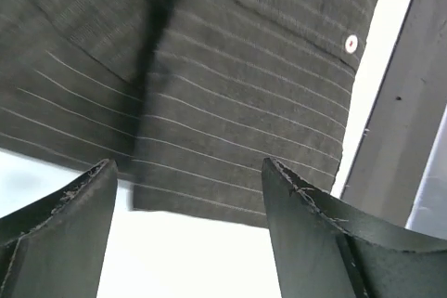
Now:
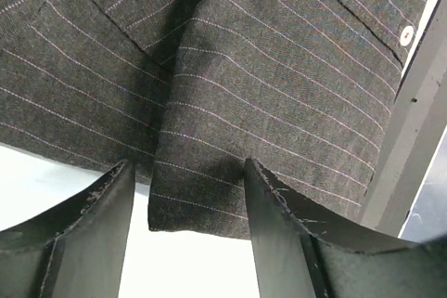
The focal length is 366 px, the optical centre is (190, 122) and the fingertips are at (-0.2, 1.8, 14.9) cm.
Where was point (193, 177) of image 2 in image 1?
[162, 170]
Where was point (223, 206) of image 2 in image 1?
[190, 192]
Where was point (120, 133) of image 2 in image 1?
[109, 142]
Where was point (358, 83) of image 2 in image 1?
[308, 87]
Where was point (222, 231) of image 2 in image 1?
[190, 212]
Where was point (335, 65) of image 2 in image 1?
[282, 75]
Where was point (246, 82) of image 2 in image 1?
[201, 95]
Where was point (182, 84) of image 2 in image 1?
[148, 101]
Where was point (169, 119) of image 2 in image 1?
[140, 128]
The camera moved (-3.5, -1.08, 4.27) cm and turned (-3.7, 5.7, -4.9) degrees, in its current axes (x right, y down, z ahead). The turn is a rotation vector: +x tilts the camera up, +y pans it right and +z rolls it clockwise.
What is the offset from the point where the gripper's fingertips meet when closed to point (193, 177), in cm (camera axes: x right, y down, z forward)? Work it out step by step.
Same point in image 1: (162, 170)
Lens distortion: small
Corrected for the turn = (162, 170) rotated by (3.7, -5.7, 4.9) degrees = (122, 142)
Disparity in x = 122 - 193 = -71 px
Pixels from centre = 122 - 190 = -68 px
Depth = (focal length × move right - pixels from centre × move ahead) / disparity = (366 × (-3.5) - (-68) × 4.27) / (-71) = (-1281 - (-290.36)) / (-71) = -990.64 / (-71) = 14.0 cm
Right of the camera = (x - centre x) × depth / focal length = (193 - 190) × 14.0 / 366 = 0.1 cm
Down from the camera = (y - centre y) × depth / focal length = (177 - 122) × 14.0 / 366 = 2.1 cm
Offset = (right, down, depth) - fingertips = (0.1, 2.1, 14.0) - (-0.2, 1.8, 14.9) = (0.3, 0.3, -0.9) cm
Would the fingertips close on that exact spot? yes
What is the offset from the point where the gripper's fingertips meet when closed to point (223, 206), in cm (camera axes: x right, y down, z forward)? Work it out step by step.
Same point in image 1: (190, 192)
Lens distortion: small
Corrected for the turn = (190, 192) rotated by (3.7, -5.7, 4.9) degrees = (149, 166)
Disparity in x = 149 - 223 = -74 px
Pixels from centre = 149 - 190 = -41 px
Depth = (focal length × move right - pixels from centre × move ahead) / disparity = (366 × (-3.5) - (-41) × 4.27) / (-74) = (-1281 - (-175.07)) / (-74) = -1105.93 / (-74) = 14.9 cm
Right of the camera = (x - centre x) × depth / focal length = (223 - 190) × 14.9 / 366 = 1.3 cm
Down from the camera = (y - centre y) × depth / focal length = (206 - 122) × 14.9 / 366 = 3.4 cm
Offset = (right, down, depth) - fingertips = (1.3, 3.4, 14.9) - (-0.2, 1.8, 14.9) = (1.5, 1.6, 0.0) cm
Would the fingertips close on that exact spot? maybe
